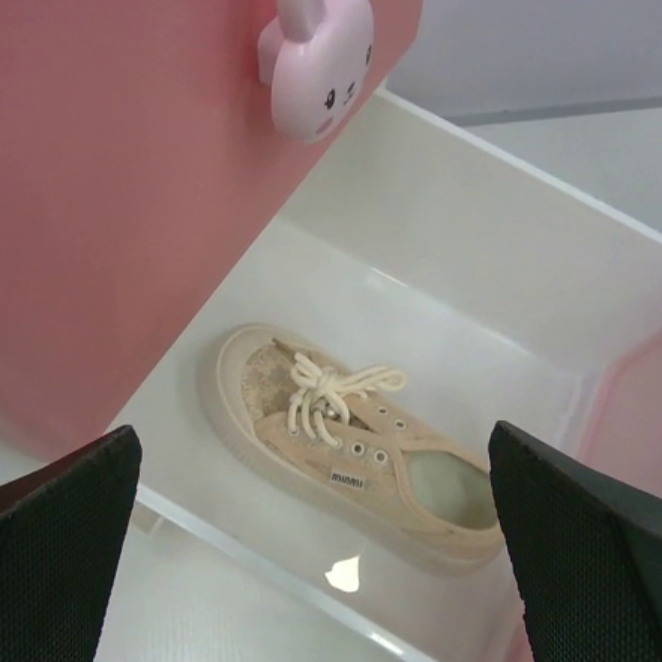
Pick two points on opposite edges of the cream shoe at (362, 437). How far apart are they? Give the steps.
True size ≈ 11.1 cm
Edges: (323, 508), (400, 371)
Size in pixels = √((400 - 323)² + (508 - 371)²) = 157 px
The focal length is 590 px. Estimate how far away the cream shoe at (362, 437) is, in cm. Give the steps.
Distance from the camera = focal length · true size / size in pixels = 590 · 11.1 / 157 = 41.7 cm
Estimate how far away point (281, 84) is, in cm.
19.1
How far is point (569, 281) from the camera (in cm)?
43.3
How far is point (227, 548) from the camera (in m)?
0.27
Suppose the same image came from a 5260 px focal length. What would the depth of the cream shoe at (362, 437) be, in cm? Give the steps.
Distance from the camera = focal length · true size / size in pixels = 5260 · 11.1 / 157 = 371.9 cm
